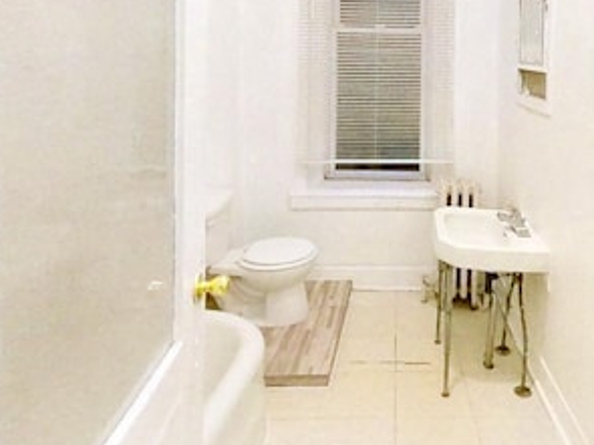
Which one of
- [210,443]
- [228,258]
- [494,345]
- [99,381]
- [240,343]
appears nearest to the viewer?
[99,381]

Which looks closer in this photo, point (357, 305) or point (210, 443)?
point (210, 443)

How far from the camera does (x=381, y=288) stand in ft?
15.3

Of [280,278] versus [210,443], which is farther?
[280,278]

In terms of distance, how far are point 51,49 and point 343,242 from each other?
388cm

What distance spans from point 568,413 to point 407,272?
2.07m

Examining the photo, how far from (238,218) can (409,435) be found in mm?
2206

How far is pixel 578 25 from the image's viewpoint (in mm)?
2460

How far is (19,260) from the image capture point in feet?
2.66

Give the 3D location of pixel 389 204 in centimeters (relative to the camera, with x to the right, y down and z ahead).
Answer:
(57, -11, 461)

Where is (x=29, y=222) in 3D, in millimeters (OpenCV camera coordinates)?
(-271, -1, 828)

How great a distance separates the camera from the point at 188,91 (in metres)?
1.34

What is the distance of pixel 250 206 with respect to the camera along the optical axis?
4688 mm

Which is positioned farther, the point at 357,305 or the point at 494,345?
the point at 357,305

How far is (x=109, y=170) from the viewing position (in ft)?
3.45

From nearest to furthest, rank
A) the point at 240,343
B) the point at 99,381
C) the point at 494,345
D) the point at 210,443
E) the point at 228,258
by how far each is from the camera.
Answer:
the point at 99,381 → the point at 210,443 → the point at 240,343 → the point at 494,345 → the point at 228,258

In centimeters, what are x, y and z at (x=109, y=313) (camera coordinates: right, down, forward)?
(-25, 12, 108)

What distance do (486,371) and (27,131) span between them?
286 centimetres

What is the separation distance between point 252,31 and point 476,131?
1.47 m

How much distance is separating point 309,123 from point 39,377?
3.81 metres

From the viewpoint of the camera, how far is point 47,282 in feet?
2.91

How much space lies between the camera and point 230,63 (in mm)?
4396

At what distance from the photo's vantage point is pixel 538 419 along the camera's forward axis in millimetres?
2844
